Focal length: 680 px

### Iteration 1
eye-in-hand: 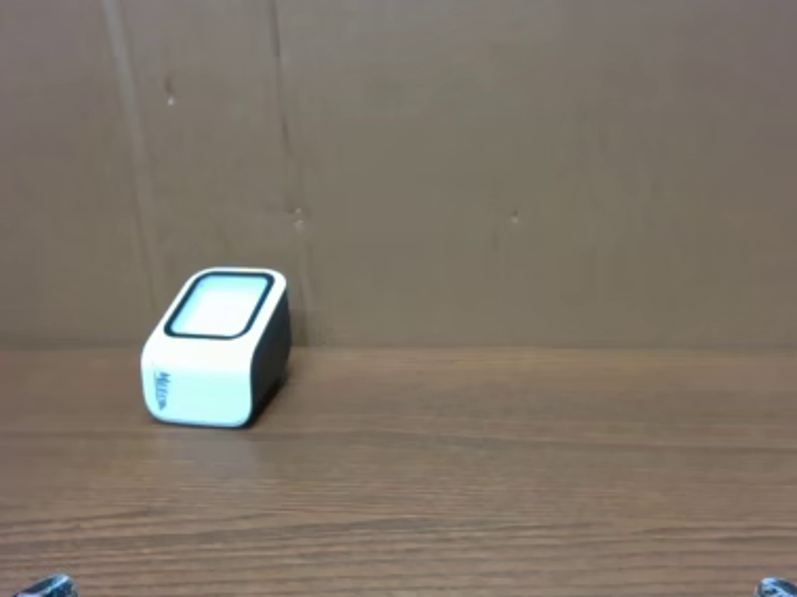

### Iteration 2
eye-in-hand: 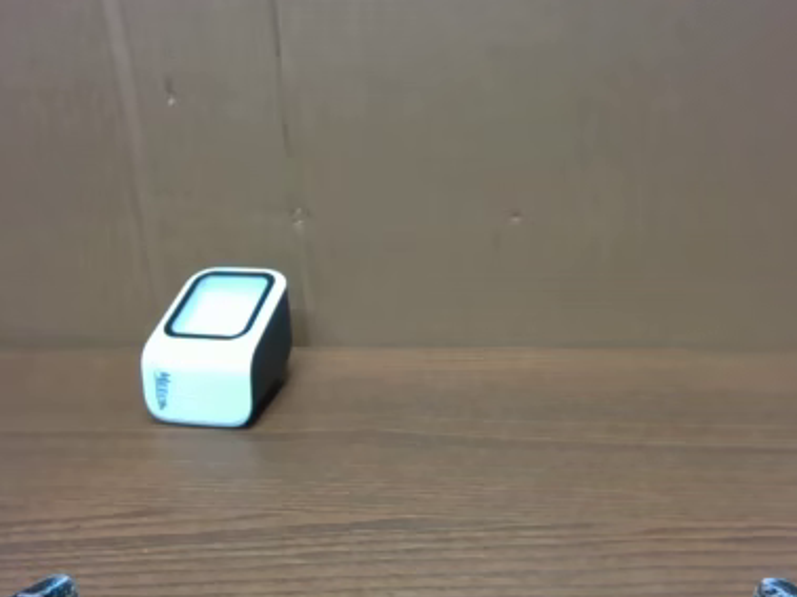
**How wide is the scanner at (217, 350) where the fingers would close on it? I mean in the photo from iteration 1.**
0.115 m.

